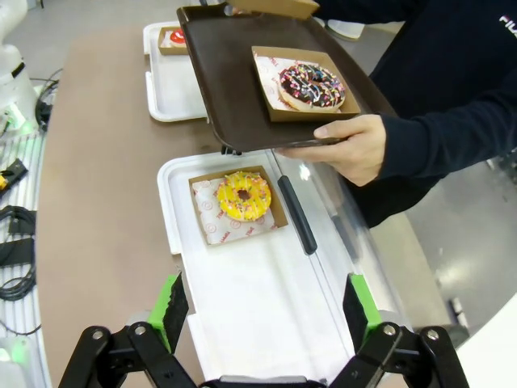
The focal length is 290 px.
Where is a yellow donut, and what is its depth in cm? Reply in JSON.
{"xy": [245, 193], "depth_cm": 50.8}
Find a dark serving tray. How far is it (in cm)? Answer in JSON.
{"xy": [221, 40], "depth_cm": 44.8}
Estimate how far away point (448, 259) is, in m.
1.663
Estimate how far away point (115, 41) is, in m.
0.732
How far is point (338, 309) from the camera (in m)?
0.459
